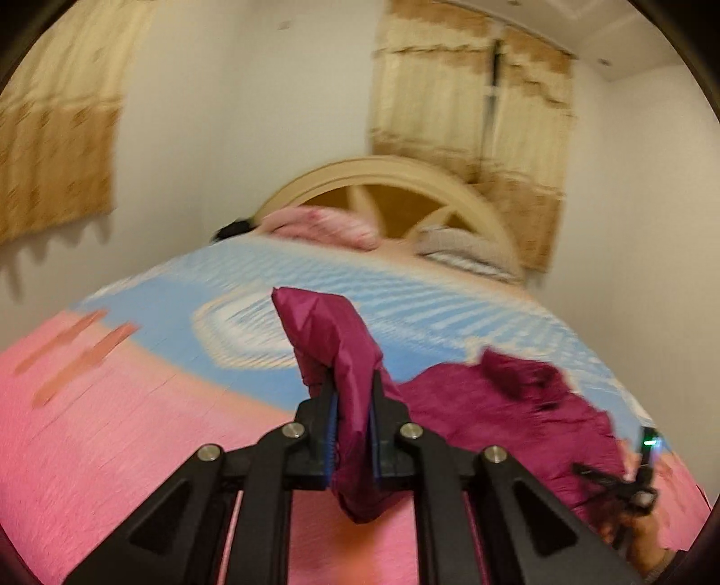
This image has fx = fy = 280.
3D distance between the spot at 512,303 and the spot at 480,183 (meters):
0.9
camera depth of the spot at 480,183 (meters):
1.5
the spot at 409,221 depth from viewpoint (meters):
1.7
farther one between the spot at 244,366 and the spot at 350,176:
spot at 350,176
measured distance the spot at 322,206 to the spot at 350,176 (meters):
0.3
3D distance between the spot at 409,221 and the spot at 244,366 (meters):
1.5
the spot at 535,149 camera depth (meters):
1.4
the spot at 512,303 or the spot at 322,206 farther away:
spot at 322,206
